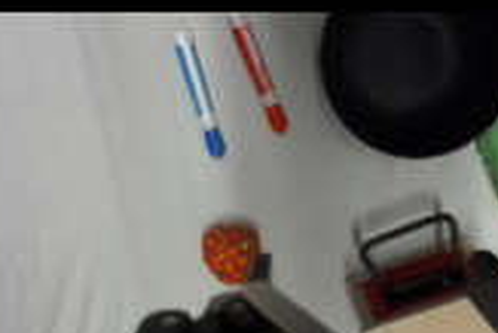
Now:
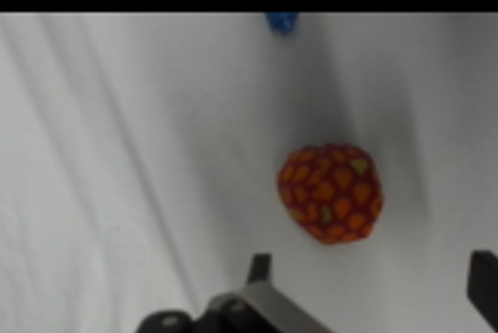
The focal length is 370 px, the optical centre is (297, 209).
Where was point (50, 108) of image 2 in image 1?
[68, 175]
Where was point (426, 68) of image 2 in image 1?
[300, 189]
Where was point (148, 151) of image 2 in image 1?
[125, 209]
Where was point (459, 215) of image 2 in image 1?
[315, 277]
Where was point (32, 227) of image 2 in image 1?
[42, 243]
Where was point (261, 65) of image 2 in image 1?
[202, 172]
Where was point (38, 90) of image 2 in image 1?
[63, 164]
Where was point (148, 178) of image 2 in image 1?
[122, 225]
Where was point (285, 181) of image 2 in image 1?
[203, 245]
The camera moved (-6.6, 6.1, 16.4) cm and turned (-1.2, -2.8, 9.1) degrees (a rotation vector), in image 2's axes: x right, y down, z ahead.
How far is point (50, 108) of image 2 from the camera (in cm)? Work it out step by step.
Same point in image 1: (68, 175)
Lens distortion: small
With the camera's turn undone = (68, 175) rotated by (1.2, 2.8, -9.1) degrees = (89, 203)
Parallax in y = 203 - 108 = 95 px
Pixels from centre = 203 - 209 = -6 px
Depth = (focal length · move down - pixels from centre · move ahead) / parallax = (370 · 6.1 - (-6) · 16.4) / 95 = (2257 - (-98.4)) / 95 = 2355.4 / 95 = 24.8 cm
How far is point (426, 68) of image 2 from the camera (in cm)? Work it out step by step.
Same point in image 1: (300, 189)
Lens distortion: small
With the camera's turn undone = (300, 189) rotated by (1.2, 2.8, -9.1) degrees = (314, 180)
Parallax in x = 314 - 426 = -112 px
Pixels from centre = 314 - 297 = 17 px
Depth = (focal length · move right - pixels from centre · move ahead) / parallax = (370 · (-6.6) - 17 · 16.4) / (-112) = (-2442 - 278.8) / (-112) = -2720.8 / (-112) = 24.3 cm
